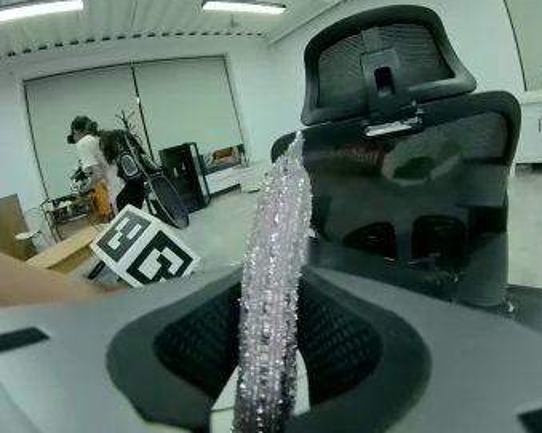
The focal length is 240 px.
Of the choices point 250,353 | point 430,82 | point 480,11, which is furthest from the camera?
point 480,11

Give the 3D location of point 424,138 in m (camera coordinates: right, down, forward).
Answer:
(0.271, -0.125, 0.362)

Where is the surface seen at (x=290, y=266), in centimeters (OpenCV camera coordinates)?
(0.8, 2.0, 9.9)

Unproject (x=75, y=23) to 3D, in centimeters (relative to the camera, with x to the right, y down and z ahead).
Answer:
(-251.9, -219.7, 188.0)

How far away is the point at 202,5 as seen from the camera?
6.228 ft

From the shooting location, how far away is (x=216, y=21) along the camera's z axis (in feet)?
9.748

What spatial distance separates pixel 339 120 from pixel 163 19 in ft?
12.224

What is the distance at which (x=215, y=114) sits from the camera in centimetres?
401.9

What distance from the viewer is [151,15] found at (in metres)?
2.295

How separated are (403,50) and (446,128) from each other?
0.516 feet

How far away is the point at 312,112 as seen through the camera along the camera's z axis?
1.412 ft

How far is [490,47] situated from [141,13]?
431.7 cm

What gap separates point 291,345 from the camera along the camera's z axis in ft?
0.314

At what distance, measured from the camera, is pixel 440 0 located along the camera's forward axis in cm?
169.4

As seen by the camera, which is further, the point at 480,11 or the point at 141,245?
the point at 480,11

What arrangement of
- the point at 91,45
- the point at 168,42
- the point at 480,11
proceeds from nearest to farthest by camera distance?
the point at 480,11, the point at 91,45, the point at 168,42

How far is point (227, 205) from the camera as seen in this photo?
142.33 inches

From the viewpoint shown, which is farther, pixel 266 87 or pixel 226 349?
pixel 266 87

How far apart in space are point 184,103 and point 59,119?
2.007 m

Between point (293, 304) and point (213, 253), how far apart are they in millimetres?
2313

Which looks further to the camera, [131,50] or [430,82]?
[131,50]

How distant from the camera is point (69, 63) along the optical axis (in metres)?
2.450

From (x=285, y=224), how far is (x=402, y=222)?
1.715 ft
